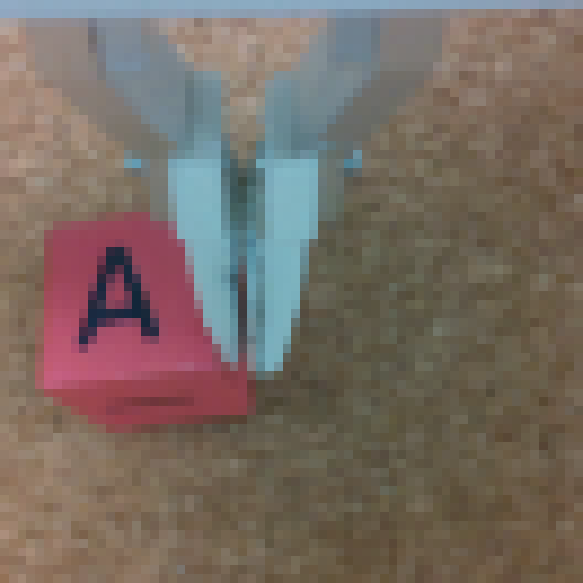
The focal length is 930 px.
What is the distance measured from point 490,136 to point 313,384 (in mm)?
77

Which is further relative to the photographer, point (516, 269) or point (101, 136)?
point (101, 136)

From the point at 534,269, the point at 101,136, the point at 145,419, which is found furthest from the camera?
the point at 101,136

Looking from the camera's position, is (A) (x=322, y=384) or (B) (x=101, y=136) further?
(B) (x=101, y=136)

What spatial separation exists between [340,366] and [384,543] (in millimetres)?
40

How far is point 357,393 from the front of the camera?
0.21 metres

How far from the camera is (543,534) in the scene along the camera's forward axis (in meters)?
0.20

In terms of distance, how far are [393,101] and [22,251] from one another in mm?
100

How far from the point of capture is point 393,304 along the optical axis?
0.22m

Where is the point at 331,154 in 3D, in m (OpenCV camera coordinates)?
(0.009, -0.030, 0.202)

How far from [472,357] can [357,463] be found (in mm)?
36

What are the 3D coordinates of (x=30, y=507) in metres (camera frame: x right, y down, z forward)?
(-0.057, 0.048, 0.203)

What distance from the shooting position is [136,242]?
20.0 centimetres

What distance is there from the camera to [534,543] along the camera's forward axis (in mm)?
195

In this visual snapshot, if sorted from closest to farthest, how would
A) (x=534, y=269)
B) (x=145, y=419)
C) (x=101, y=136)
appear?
(x=145, y=419)
(x=534, y=269)
(x=101, y=136)

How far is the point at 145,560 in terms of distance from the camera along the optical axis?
0.649ft

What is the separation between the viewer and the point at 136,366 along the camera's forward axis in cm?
18.1

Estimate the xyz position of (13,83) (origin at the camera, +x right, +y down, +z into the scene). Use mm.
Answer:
(-74, -55, 247)

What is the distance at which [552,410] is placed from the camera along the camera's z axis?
0.20 m

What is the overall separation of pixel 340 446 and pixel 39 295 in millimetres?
81

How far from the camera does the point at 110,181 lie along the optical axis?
23.4 centimetres

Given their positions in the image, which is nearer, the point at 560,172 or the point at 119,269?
the point at 119,269
